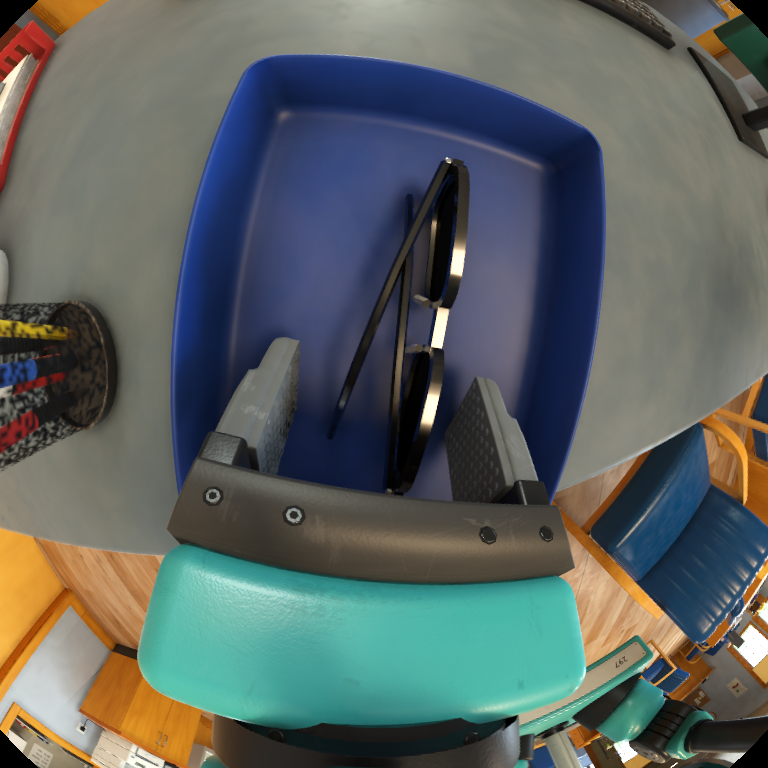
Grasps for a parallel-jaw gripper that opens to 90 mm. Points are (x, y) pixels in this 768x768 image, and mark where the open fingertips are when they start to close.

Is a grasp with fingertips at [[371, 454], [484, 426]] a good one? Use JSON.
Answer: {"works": false, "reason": "off_balance"}

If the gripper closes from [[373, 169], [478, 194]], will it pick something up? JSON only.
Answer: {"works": false, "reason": "off_balance"}

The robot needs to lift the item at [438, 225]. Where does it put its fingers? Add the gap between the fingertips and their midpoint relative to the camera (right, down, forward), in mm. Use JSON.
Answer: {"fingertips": [[341, 304], [458, 336]], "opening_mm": 52, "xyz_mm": [7, -27, 128]}

